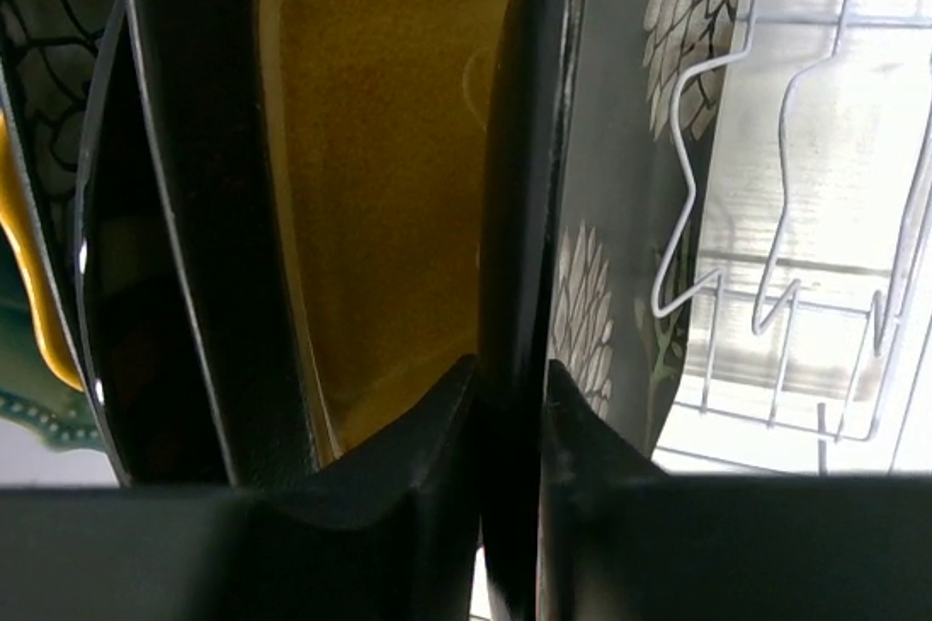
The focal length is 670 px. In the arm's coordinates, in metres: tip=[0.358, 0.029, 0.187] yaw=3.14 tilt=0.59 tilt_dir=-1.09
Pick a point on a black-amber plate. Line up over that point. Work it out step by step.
Black-amber plate: at (145, 385)
Going straight down, the gripper lands at: (638, 200)
Error right in the image ≈ -0.048 m
Error up in the image ≈ 0.015 m, ignoring height (the point only appears below the landing spot because of the viewpoint)
Image right, in the arm's axes = (cos(yaw), sin(yaw)) = (cos(3.14), sin(3.14)) = (-1.000, 0.002)
Image up, in the arm's axes = (-sin(yaw), cos(yaw)) = (-0.002, -1.000)
Move = error right * image right + error up * image up = -0.048 * (-1.000, 0.002) + 0.015 * (-0.002, -1.000) = (0.048, -0.015) m
Goal = tip + move = (0.358, 0.029) + (0.048, -0.015) = (0.406, 0.014) m
Distance to move = sqrt(0.048^2 + (-0.015)^2) = 0.050 m
Already lined up (within 0.02 m)? 0.050 >= 0.02, so no
